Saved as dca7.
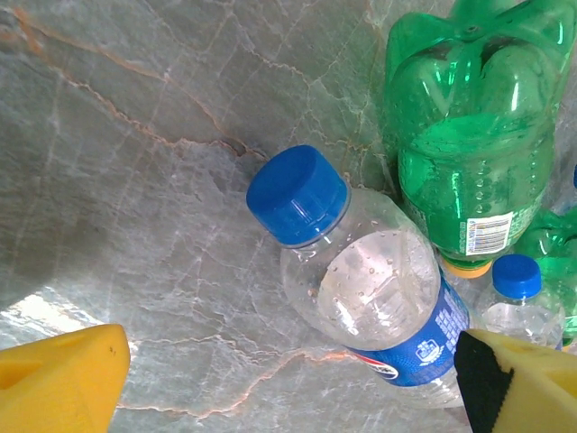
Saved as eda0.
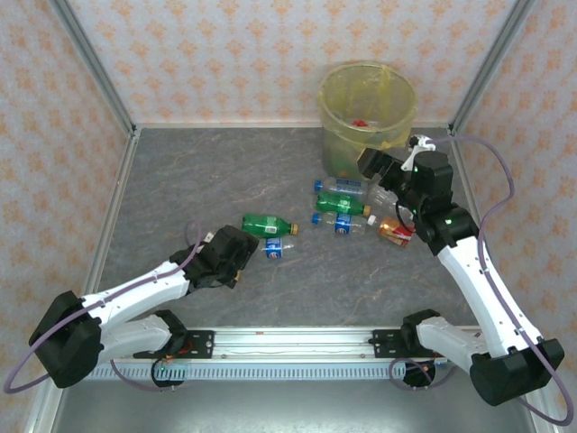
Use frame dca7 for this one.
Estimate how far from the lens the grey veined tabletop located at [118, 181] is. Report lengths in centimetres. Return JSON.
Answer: {"estimate_cm": 11.0}
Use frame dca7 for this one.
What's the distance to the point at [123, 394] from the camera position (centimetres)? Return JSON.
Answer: {"estimate_cm": 13.5}
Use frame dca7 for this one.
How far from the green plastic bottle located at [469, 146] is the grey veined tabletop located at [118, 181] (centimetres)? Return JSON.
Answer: {"estimate_cm": 11.4}
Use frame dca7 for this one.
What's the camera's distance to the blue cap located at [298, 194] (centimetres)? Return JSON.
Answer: {"estimate_cm": 10.8}
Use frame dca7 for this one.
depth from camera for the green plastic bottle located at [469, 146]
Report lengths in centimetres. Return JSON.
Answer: {"estimate_cm": 11.7}
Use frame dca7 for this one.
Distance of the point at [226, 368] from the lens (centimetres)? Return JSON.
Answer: {"estimate_cm": 16.1}
